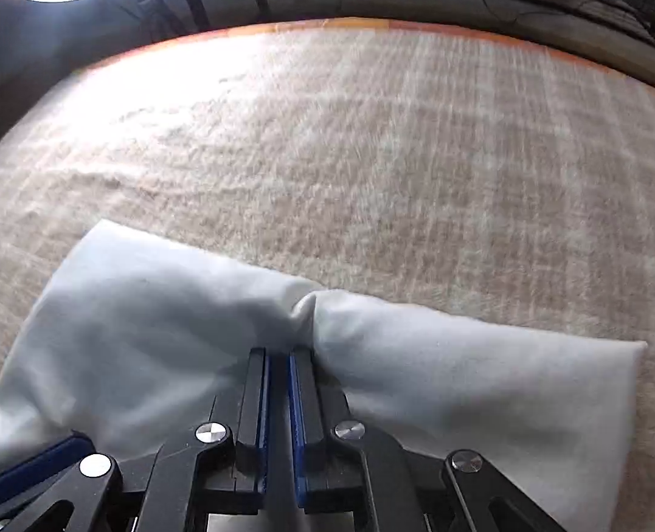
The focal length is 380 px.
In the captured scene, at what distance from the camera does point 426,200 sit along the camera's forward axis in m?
0.160

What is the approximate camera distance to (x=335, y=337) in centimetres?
11.1

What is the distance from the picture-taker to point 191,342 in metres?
0.120

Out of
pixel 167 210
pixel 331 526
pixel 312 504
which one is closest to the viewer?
pixel 312 504

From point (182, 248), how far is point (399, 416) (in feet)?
0.336

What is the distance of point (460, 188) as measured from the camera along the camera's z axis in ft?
0.529

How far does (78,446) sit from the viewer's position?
3.80 inches

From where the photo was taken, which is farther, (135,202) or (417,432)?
(135,202)

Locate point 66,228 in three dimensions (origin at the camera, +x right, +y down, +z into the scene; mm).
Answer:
(-160, -23, 189)

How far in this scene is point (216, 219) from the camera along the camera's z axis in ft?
0.556

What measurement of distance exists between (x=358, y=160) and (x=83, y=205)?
0.561 ft

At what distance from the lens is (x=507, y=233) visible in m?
0.146

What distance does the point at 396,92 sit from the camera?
0.678 feet

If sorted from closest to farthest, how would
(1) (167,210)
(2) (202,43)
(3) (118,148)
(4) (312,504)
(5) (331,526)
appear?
(4) (312,504)
(5) (331,526)
(1) (167,210)
(3) (118,148)
(2) (202,43)

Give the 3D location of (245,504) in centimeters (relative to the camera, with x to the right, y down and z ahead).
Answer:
(-1.5, 5.0, 6.5)

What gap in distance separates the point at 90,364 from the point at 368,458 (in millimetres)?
112

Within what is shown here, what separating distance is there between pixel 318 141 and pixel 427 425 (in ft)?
0.485

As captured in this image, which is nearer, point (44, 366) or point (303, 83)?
point (44, 366)

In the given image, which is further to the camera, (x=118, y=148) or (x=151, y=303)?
(x=118, y=148)

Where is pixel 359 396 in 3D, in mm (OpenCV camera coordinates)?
(10, 38, 105)

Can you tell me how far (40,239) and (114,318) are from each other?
127 mm

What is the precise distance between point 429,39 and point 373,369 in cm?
25.4

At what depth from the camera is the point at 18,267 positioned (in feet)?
0.592
